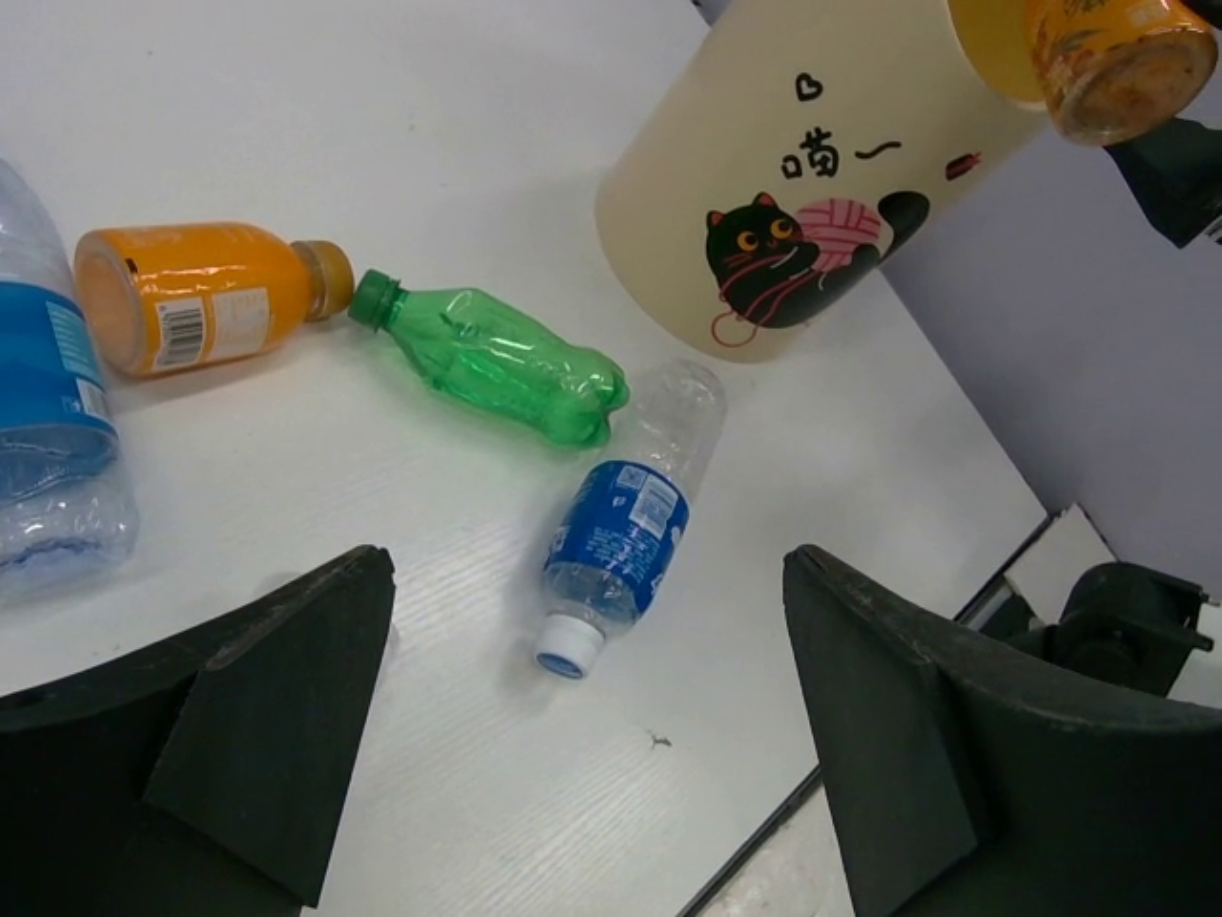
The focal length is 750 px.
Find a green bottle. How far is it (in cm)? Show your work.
Pixel: (482, 352)
Edge pixels: (358, 289), (609, 415)
Apparent size = sqrt((609 - 358)^2 + (415 - 289)^2) = 281 px
Physical size ≈ 15.2 cm
Distance from the camera = focal length * physical size / apparent size = 750 * 15.2 / 281 = 40.6 cm
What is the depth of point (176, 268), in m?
0.32
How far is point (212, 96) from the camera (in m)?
0.44
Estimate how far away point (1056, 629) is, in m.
0.51
